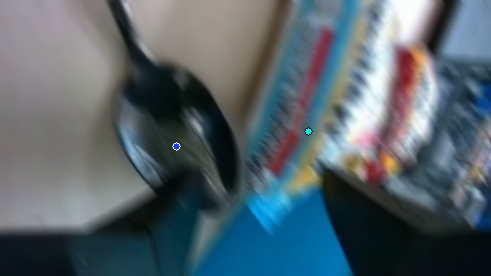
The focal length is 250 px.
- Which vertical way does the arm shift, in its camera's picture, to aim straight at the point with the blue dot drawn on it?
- up
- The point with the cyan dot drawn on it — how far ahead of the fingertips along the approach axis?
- 11 millimeters
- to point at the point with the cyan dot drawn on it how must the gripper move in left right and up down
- right: 18 millimeters and up: 19 millimeters
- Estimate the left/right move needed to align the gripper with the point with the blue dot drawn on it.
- left: 39 millimeters
